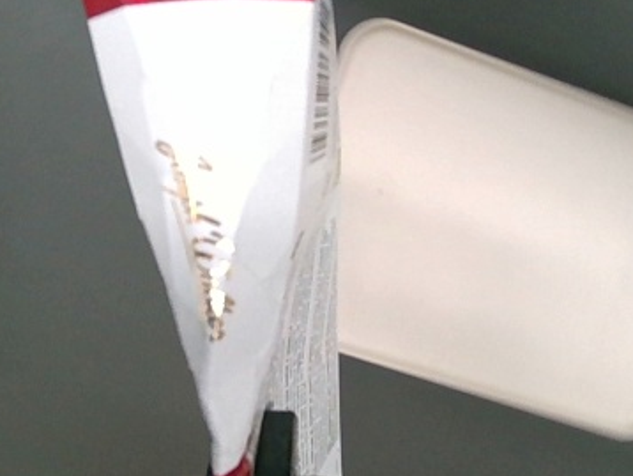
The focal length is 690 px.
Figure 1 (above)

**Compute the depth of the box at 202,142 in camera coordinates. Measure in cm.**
Around 11.1 cm.

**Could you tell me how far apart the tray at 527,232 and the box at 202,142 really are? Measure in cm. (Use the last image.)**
Around 50.7 cm.

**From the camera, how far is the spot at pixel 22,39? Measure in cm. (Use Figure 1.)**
Around 51.2 cm.

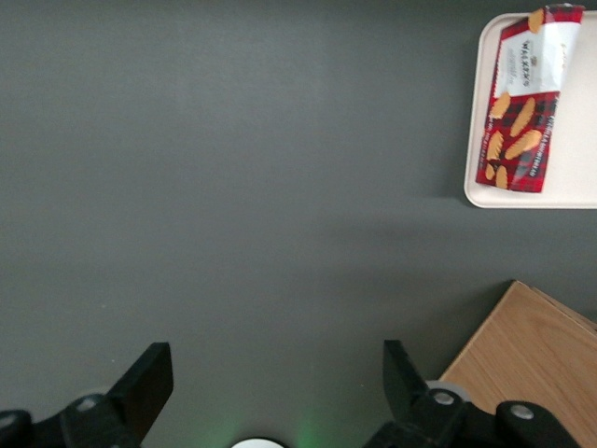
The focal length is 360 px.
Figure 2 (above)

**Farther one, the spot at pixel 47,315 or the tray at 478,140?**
The spot at pixel 47,315.

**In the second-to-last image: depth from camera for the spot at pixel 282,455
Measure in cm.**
Around 13.8 cm.

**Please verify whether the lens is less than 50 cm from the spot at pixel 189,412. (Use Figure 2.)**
No.

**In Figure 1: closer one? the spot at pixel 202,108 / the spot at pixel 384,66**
The spot at pixel 202,108.

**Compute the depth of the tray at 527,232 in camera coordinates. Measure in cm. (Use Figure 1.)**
Around 57.8 cm.

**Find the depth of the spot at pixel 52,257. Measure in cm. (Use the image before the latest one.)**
Around 54.8 cm.

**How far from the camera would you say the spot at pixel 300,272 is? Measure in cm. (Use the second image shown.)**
Around 60.8 cm.

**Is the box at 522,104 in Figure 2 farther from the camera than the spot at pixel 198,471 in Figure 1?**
No.

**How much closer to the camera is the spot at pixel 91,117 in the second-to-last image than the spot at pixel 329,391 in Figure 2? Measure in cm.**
14.0 cm.

